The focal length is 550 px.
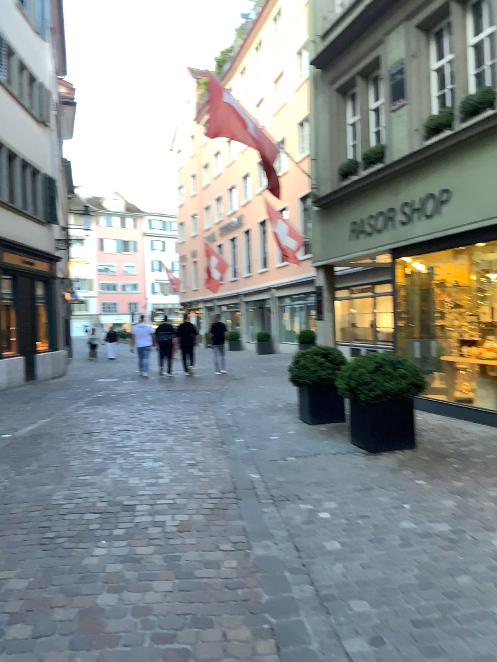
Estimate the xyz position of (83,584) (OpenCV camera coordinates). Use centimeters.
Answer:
(-82, 130, 275)

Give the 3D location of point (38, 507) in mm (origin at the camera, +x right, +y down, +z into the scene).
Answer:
(-1474, 1295, 3900)

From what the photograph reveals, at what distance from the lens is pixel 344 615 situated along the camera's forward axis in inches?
98.4

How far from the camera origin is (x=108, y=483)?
4.40m

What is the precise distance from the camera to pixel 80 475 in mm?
4590

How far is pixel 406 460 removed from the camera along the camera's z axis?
16.4ft

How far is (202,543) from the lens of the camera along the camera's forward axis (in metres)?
3.30

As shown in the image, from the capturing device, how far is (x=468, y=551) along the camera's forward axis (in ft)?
10.2

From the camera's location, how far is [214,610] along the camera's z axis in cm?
254

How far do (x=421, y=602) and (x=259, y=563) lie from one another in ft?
2.89

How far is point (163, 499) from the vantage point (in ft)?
13.3

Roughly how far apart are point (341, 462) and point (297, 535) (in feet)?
5.21

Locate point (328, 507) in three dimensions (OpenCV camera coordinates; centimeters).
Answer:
(58, 130, 391)

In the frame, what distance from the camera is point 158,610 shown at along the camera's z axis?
8.29 ft
